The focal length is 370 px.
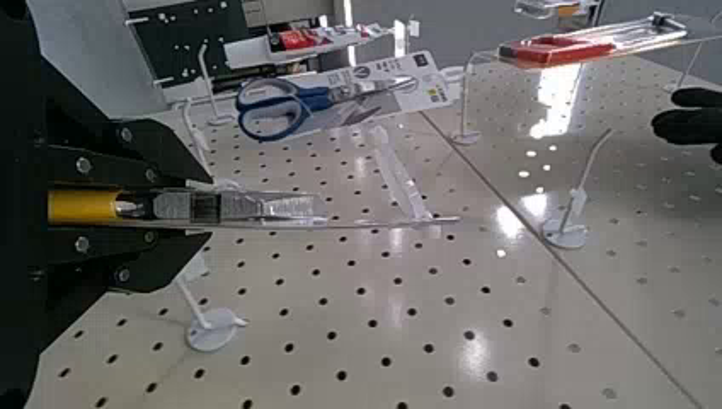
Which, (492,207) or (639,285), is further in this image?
(492,207)

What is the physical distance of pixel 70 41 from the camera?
2.866m

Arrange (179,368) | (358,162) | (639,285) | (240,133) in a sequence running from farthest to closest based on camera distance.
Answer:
(240,133)
(358,162)
(639,285)
(179,368)

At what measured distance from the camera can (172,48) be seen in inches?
166.28

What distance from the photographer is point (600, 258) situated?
11.25 inches

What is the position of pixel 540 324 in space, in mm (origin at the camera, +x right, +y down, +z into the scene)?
(119, 79, 246)

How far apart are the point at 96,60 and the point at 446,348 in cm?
402.4

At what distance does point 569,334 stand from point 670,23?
423 millimetres

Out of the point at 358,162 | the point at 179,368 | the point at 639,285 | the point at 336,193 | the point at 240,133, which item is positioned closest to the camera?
the point at 179,368

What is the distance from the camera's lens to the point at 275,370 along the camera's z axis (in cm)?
23.3

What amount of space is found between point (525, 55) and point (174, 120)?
47.3 centimetres

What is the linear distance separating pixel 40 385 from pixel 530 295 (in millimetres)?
333

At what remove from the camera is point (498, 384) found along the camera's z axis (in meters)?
0.218

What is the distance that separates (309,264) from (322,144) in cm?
19.4

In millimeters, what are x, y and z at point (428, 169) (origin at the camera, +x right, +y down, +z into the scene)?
(70, -40, 392)

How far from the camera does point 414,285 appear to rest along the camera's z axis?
0.909ft

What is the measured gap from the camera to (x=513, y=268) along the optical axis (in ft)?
0.930

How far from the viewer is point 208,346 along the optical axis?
24.6 centimetres

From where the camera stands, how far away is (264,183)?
393 millimetres

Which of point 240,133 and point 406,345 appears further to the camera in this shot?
point 240,133

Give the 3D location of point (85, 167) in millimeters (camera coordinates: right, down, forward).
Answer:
(-68, -10, 90)

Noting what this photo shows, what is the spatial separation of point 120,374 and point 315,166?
25.6 centimetres

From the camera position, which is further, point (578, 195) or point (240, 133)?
point (240, 133)
